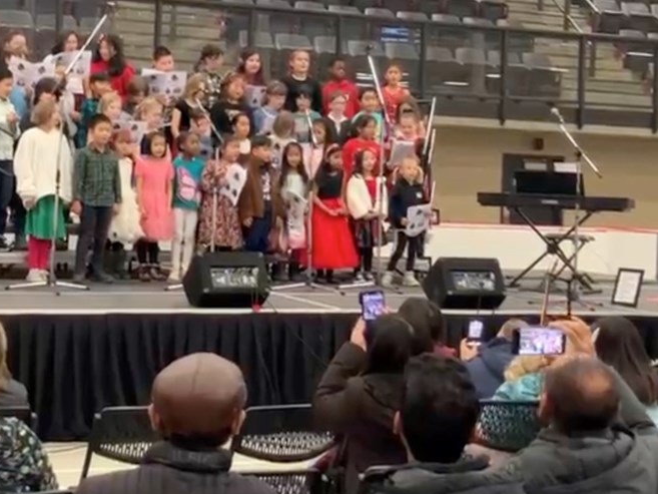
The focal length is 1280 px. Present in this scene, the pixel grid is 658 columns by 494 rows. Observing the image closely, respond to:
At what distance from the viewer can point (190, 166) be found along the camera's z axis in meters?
8.56

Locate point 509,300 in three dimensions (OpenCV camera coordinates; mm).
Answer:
(1251, 368, 8876)

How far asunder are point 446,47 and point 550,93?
53.6 inches

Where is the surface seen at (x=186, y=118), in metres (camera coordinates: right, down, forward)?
(-0.99, -0.89, 8.96)

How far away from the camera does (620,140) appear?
1470cm

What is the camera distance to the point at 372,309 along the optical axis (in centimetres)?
503

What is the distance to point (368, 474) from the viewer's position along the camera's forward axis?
2599 mm

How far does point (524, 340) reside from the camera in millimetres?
3955

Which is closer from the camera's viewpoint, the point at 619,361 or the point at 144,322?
the point at 619,361

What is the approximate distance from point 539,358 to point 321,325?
10.1ft

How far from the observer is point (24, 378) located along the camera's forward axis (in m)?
6.37

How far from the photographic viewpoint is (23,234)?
8441 mm

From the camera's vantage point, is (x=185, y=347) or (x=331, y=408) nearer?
(x=331, y=408)

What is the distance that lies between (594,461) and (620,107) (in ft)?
37.7

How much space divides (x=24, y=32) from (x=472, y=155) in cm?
536

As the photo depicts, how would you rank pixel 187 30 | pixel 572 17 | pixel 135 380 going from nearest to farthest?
pixel 135 380 → pixel 187 30 → pixel 572 17

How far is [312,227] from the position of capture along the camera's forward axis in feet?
30.1

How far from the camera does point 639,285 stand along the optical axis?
813 cm

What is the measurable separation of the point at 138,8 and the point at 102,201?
13.6ft

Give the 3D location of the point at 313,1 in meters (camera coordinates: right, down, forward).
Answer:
(-0.16, -2.64, 13.77)

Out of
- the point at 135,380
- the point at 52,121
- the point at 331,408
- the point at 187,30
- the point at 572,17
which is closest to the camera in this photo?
the point at 331,408

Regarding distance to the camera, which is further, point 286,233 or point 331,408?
point 286,233

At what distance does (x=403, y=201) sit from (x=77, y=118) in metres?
2.44
